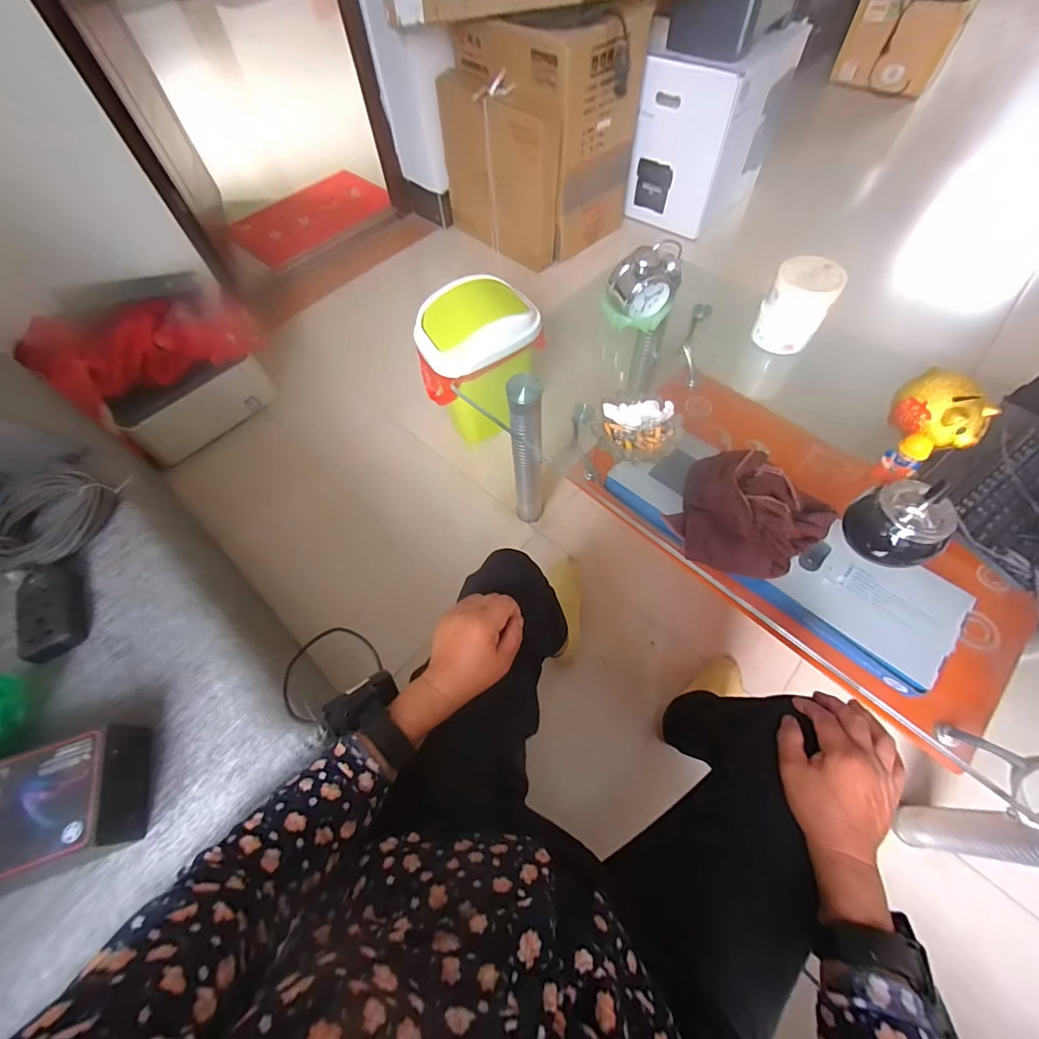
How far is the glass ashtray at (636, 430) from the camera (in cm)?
66.3
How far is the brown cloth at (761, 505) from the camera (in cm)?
58.0
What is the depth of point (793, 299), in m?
0.711
